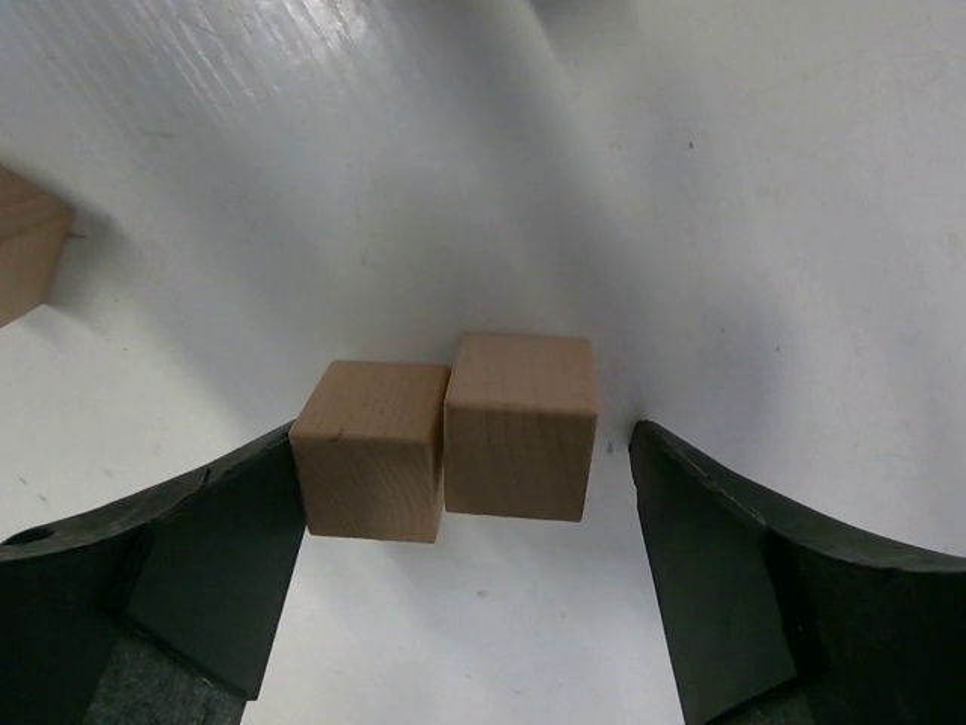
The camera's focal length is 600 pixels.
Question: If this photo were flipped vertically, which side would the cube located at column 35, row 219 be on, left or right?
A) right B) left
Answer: B)

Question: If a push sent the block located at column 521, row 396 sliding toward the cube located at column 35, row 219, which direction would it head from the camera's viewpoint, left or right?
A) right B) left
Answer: B)

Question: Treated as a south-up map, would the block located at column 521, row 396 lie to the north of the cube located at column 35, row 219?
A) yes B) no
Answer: A)

